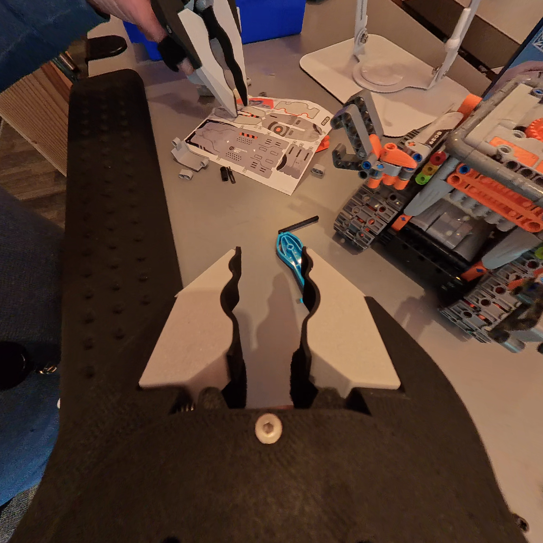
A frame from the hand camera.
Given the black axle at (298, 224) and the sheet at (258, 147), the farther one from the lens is the sheet.
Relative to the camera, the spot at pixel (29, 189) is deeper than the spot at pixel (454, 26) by 120.7 cm.
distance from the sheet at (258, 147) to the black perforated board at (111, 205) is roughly 18.4 cm
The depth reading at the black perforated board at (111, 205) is 23.4 cm.
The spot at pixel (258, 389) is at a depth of 18.4 cm.
